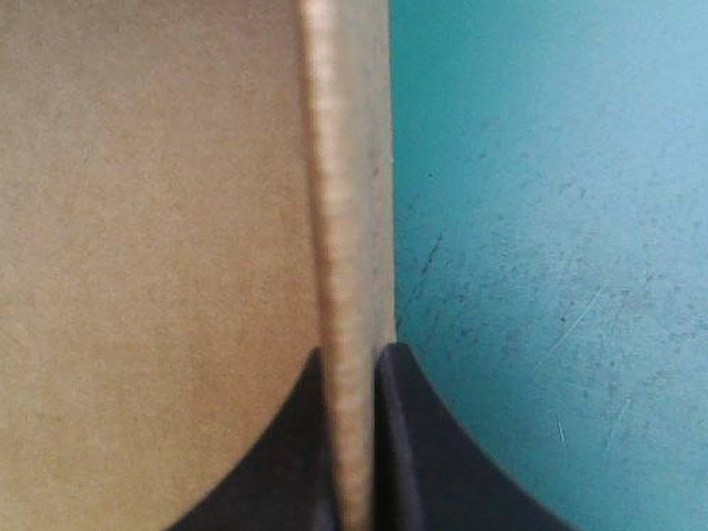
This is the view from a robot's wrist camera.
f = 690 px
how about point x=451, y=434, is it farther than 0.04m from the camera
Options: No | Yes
Yes
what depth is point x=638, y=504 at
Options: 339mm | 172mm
339mm
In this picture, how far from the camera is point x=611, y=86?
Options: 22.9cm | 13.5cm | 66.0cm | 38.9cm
38.9cm
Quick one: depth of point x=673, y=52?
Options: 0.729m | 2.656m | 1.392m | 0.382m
0.382m
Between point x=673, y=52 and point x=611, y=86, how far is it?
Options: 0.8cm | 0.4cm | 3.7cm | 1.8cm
3.7cm
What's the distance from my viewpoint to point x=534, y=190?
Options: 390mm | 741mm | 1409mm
390mm
